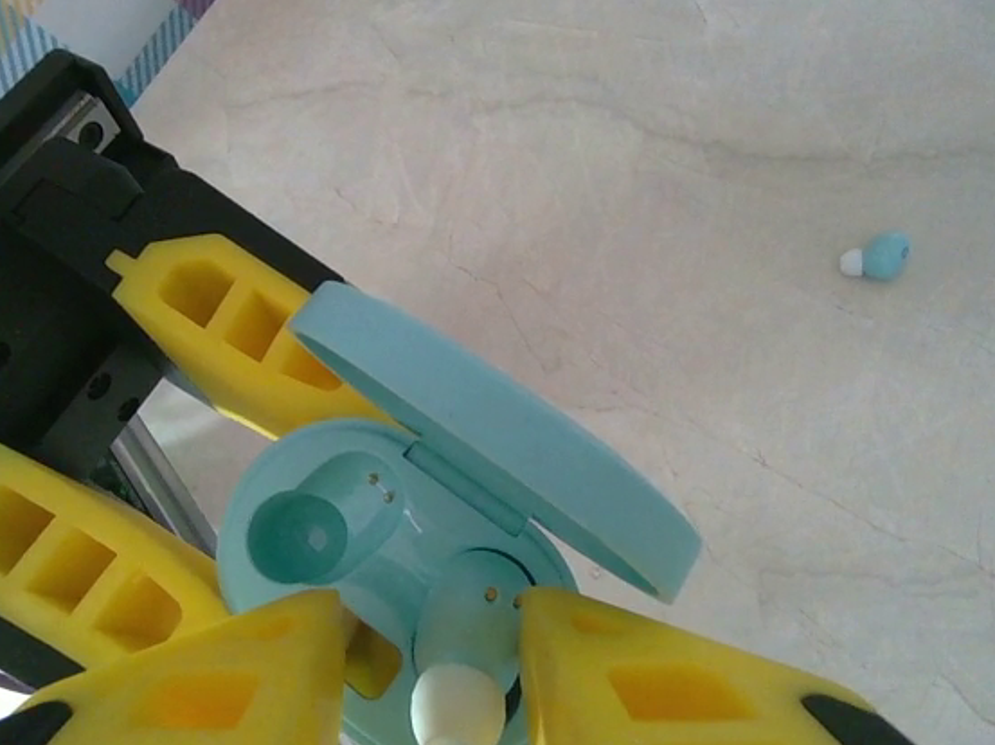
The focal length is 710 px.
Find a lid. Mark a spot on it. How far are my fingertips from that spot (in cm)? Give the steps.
Where the fingertips would meet: at (429, 625), depth ≈ 9.3 cm
Lid: at (481, 423), depth ≈ 8.0 cm
Ahead = object depth - fingertip depth = 8.0 - 9.3 = -1.3 cm
Right of the fingertips ≈ 0.6 cm
Down from the fingertips ≈ -2.8 cm
Straight-line distance = √(ahead² + right² + down²) = √((-1.3)² + 0.6² + (-2.8)²) = 3.1 cm
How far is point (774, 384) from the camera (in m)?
0.330
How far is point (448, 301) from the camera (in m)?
0.416
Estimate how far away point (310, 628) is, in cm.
7.8
